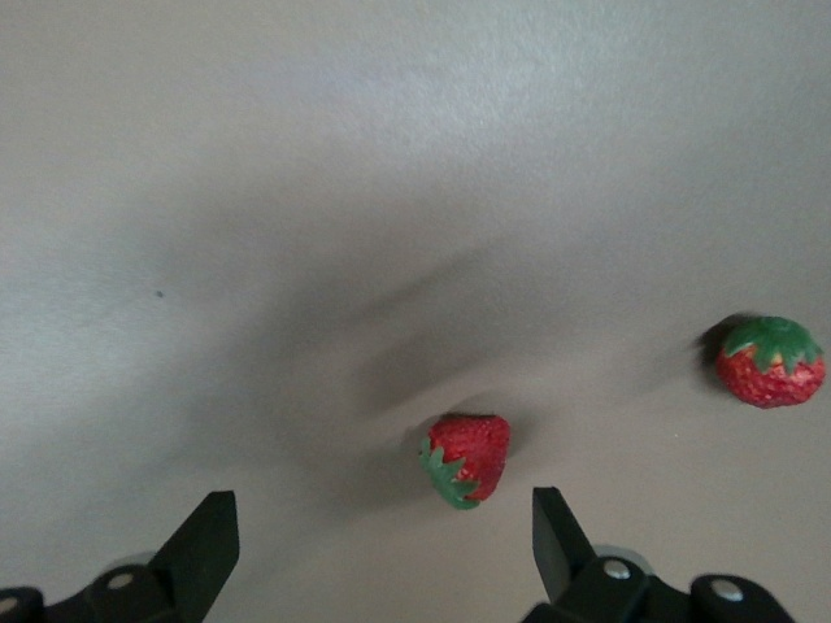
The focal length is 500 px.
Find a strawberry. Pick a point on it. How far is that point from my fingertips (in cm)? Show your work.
Where the fingertips would meet: pixel (385, 496), depth ≈ 16.4 cm
Strawberry: pixel (462, 447), depth ≈ 17.6 cm
Forward = object depth − fingertip depth = 17.6 − 16.4 = 1.2 cm
Right of the fingertips ≈ 2.6 cm
Down from the fingertips ≈ -1.3 cm
Straight-line distance = √(forward² + right² + down²) = √(1.2² + 2.6² + (-1.3)²) = 3.1 cm
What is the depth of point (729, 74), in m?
0.163
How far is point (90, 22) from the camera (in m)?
0.154
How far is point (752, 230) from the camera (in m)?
0.179
